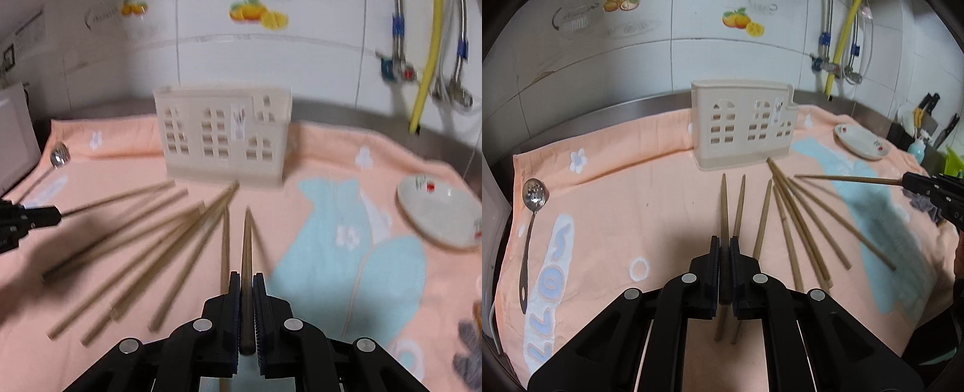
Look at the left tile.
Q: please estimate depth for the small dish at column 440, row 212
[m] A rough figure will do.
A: Roughly 0.29 m.
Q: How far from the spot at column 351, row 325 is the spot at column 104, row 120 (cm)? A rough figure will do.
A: Roughly 57 cm.
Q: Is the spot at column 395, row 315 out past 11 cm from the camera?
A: Yes.
